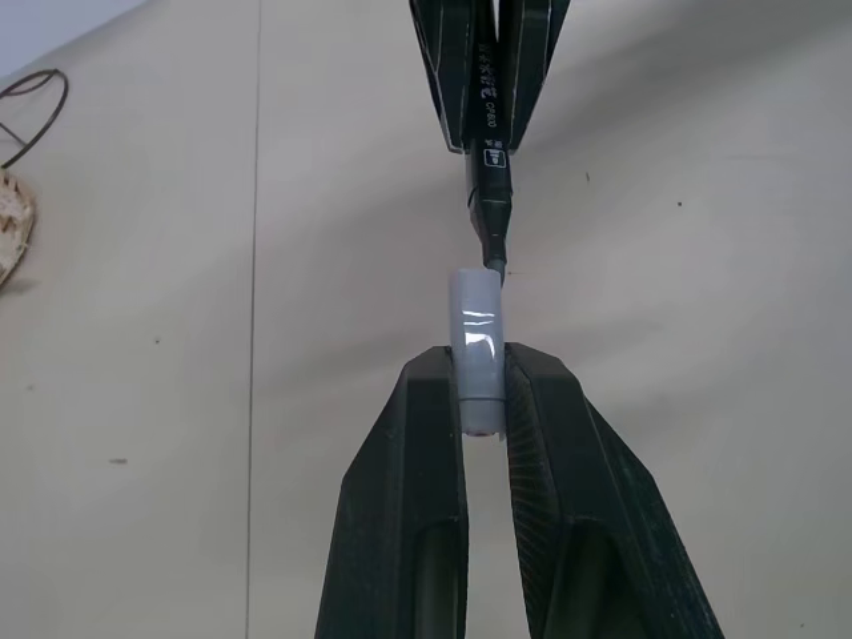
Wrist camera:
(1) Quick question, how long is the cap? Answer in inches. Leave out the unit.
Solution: 1.2
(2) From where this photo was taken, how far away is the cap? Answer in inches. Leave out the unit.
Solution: 3.7
